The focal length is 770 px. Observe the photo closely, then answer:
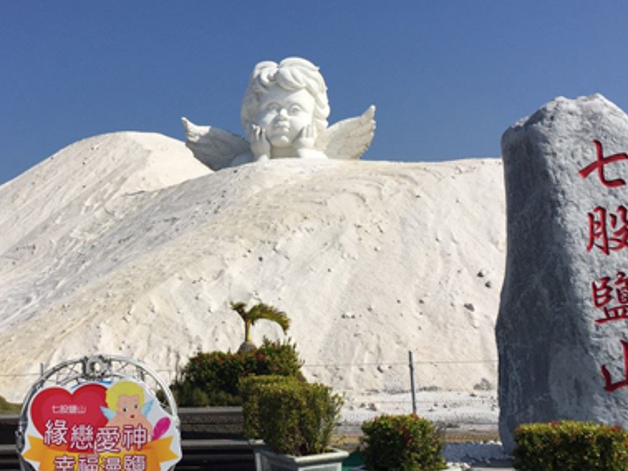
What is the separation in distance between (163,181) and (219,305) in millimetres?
27566

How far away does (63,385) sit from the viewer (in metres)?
6.99

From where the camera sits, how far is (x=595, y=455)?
20.5 ft

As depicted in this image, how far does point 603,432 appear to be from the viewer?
20.9ft

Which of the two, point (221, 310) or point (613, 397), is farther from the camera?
point (221, 310)

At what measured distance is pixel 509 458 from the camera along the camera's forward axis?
10171mm

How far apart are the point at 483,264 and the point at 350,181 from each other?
7171 mm

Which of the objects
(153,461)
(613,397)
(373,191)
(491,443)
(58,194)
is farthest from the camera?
(58,194)

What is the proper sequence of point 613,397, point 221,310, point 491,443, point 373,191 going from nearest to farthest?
1. point 613,397
2. point 491,443
3. point 221,310
4. point 373,191

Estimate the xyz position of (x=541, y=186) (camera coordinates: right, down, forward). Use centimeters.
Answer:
(282, -61, 986)

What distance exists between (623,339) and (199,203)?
23.9 m

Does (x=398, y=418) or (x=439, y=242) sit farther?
(x=439, y=242)

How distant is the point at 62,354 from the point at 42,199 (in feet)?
97.4

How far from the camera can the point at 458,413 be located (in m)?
16.1

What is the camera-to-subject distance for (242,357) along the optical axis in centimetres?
1193

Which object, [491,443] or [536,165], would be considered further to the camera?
[491,443]

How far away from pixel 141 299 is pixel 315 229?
678 centimetres

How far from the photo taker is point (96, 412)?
269 inches

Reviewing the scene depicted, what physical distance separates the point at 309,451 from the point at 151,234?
2286 cm

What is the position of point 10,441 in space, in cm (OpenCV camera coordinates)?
(-413, 281, 1018)

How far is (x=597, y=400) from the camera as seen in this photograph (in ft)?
29.9

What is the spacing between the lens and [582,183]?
969 centimetres

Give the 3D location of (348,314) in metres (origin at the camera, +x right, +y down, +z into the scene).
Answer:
(0.98, 2.26, 22.21)
